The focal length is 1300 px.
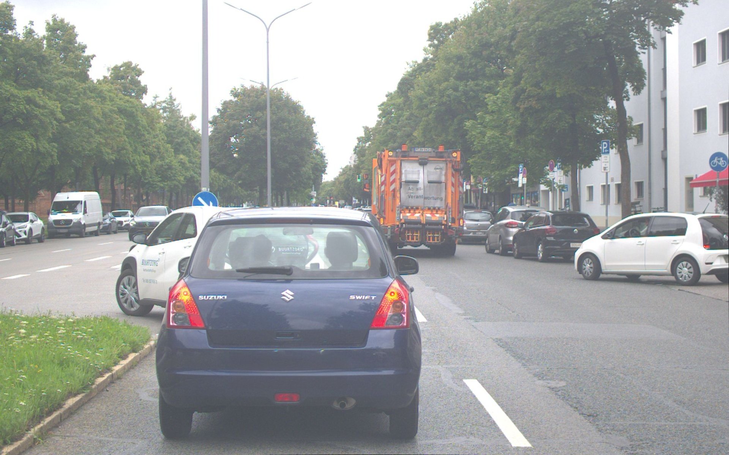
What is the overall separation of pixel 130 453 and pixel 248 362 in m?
0.94

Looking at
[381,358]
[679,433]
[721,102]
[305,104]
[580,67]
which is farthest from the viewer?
[305,104]

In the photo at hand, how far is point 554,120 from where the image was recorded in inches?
1674

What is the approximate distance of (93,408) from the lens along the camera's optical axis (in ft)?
31.5

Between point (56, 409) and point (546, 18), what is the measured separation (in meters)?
29.2

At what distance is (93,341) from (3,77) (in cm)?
4639

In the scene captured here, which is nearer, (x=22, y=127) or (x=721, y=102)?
(x=721, y=102)

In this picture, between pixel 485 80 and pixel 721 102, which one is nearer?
pixel 721 102

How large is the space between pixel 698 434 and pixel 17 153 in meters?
63.0

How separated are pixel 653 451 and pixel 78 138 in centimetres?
6785

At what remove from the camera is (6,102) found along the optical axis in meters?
58.0

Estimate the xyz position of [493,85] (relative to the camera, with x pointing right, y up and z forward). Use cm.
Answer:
(619, 644, 6106)

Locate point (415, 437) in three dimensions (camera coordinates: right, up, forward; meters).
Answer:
(0.34, -1.34, 8.17)

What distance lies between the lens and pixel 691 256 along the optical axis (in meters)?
25.9

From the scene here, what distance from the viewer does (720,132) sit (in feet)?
179

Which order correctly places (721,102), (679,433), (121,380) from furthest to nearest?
(721,102)
(121,380)
(679,433)

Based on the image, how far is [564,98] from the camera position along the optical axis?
42.5 meters

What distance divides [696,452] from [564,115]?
3461 centimetres

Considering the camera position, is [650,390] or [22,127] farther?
[22,127]

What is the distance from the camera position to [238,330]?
788 centimetres

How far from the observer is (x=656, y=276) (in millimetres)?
26499

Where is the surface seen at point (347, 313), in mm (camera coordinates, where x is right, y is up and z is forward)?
(-85, -548, 7893)

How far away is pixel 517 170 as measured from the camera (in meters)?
55.9
